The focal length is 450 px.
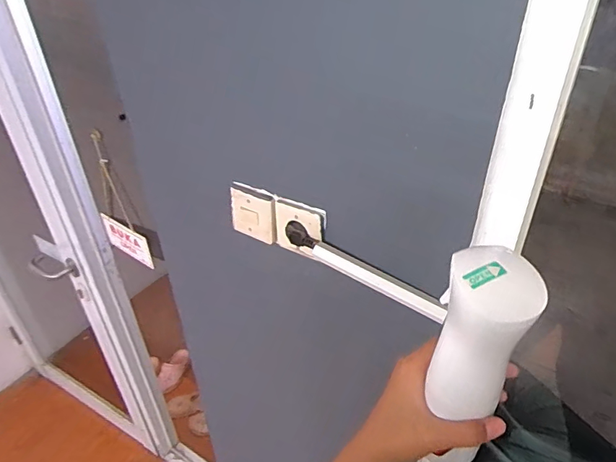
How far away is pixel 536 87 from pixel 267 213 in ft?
1.303

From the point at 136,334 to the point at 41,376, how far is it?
1.101 metres

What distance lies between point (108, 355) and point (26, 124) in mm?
841

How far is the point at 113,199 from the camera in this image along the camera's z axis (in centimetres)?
109.0

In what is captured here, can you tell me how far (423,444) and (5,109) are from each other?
111.2 centimetres

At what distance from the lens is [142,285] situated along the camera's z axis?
2382mm

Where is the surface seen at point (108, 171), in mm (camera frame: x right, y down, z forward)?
(-439, -132, 1031)

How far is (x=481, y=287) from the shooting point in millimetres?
247

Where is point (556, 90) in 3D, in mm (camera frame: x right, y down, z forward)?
(230, -130, 399)

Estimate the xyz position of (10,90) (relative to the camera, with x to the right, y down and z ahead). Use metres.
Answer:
(-0.624, -0.298, 1.001)

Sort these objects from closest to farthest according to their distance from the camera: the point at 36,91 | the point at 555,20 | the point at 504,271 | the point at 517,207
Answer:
the point at 504,271
the point at 555,20
the point at 517,207
the point at 36,91

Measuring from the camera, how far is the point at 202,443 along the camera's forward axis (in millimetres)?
2034

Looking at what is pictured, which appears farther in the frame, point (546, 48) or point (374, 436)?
point (546, 48)

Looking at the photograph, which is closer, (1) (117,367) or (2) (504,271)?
(2) (504,271)

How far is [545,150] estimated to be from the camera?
16.95 inches

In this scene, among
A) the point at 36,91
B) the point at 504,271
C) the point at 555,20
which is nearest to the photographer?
the point at 504,271

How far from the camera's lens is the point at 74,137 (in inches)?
44.62

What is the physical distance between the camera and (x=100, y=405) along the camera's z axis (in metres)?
2.221

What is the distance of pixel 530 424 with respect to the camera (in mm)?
1570

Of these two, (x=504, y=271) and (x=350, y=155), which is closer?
(x=504, y=271)

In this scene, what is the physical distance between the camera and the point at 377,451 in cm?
33.8

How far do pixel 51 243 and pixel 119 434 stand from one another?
1.143m

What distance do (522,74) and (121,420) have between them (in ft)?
7.376
